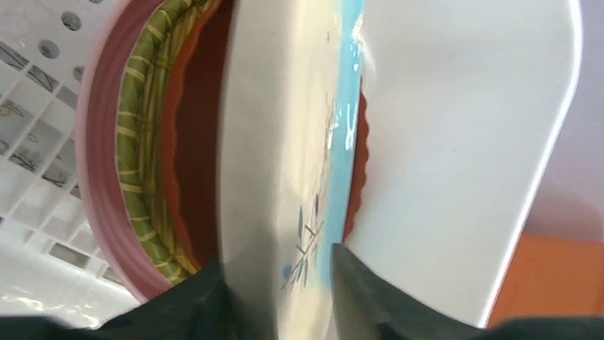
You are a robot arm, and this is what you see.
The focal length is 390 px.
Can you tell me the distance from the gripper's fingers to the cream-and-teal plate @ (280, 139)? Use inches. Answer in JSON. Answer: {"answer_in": 2.7}
